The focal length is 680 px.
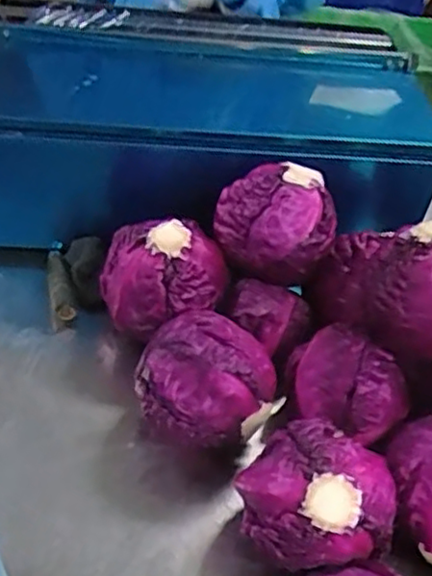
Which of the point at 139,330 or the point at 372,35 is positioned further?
the point at 372,35

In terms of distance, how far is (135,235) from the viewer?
0.651 m

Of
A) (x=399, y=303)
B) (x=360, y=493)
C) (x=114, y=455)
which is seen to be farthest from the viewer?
(x=114, y=455)

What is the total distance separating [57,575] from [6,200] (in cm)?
39.2

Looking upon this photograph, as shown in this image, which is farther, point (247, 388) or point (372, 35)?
point (372, 35)

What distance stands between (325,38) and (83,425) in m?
0.577

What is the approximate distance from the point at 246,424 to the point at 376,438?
4.57 inches

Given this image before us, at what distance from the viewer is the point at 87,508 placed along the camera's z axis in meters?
0.550

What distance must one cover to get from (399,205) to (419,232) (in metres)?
0.260

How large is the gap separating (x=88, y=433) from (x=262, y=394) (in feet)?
0.549

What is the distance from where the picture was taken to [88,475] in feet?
1.891

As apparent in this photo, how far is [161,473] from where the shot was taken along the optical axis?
59.7 cm

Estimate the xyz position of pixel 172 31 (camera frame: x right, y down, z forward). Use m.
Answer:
(-0.053, -0.308, 0.829)

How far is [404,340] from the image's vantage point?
0.555 meters

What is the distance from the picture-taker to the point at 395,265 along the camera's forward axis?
0.545m

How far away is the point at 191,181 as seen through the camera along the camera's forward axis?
2.346ft

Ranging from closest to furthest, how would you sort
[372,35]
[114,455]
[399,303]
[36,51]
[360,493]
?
[360,493] → [399,303] → [114,455] → [36,51] → [372,35]

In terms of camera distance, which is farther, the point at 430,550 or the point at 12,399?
the point at 12,399

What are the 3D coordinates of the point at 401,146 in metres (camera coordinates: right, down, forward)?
(0.188, -0.143, 0.704)

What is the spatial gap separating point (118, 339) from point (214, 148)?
0.220 meters

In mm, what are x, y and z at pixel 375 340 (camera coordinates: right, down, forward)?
(134, 45, 573)

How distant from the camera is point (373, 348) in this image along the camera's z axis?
575mm

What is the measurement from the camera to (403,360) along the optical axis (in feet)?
1.962
